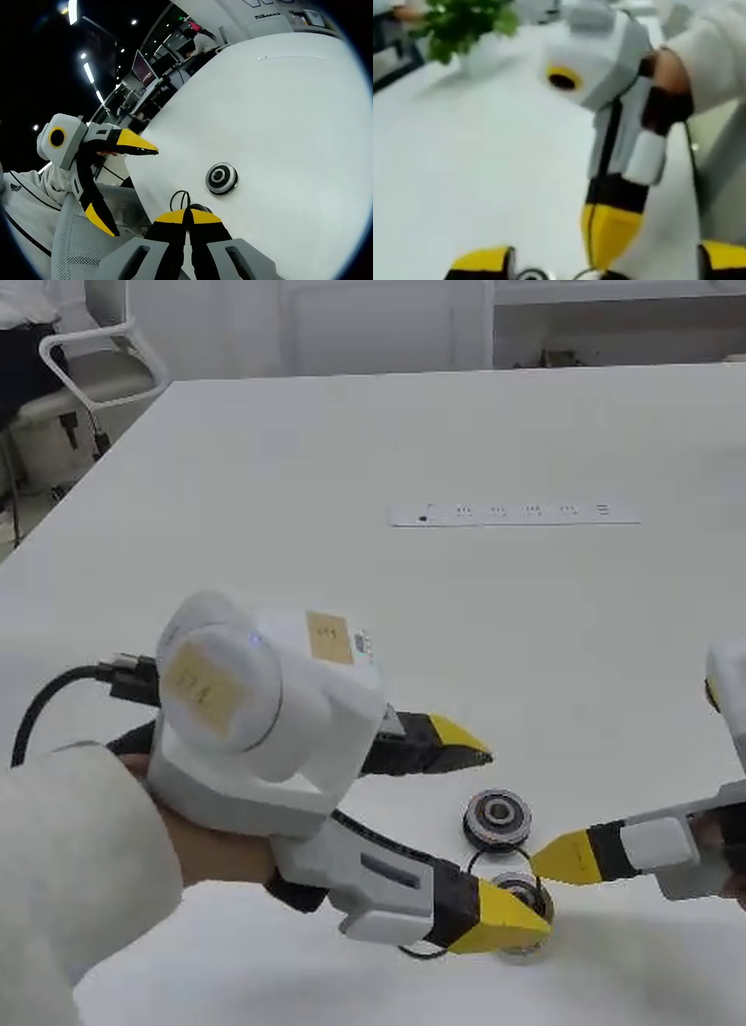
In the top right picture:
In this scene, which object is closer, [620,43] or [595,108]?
[620,43]

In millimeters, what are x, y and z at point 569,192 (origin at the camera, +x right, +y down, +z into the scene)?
(11, 61, 300)

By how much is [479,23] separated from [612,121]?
65.5cm

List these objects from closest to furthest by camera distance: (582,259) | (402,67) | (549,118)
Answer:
(582,259)
(549,118)
(402,67)

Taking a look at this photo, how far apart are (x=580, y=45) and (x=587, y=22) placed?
0.019m

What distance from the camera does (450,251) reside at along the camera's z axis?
245 mm

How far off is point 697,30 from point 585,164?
21.8 centimetres

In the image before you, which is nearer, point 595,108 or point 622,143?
point 622,143

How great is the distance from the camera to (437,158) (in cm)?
41.0

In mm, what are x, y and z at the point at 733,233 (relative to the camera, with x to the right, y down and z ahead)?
(166, 96, 199)

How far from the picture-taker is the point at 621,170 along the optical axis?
0.510 feet

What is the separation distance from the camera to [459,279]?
83 mm

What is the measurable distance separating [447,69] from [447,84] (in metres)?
0.250

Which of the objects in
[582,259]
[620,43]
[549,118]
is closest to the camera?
[620,43]

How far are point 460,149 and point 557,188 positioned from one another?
0.207m

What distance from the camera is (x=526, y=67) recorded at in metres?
0.793

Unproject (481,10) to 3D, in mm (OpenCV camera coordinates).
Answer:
(-243, -374, 669)

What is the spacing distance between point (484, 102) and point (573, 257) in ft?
1.489

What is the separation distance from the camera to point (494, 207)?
0.970 ft

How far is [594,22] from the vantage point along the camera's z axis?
0.161m

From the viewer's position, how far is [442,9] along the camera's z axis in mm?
704

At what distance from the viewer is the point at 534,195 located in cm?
30.3
